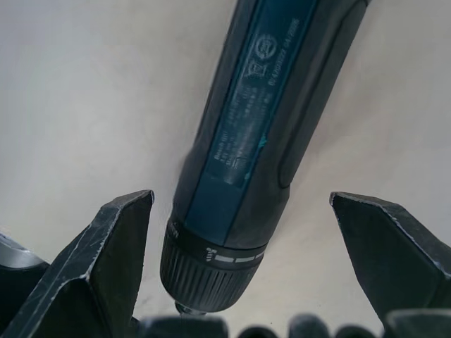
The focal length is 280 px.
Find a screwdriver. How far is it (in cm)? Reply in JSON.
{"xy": [261, 134], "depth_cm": 8.0}
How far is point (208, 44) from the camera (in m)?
0.106
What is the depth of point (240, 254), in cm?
9.3
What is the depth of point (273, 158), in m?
0.084
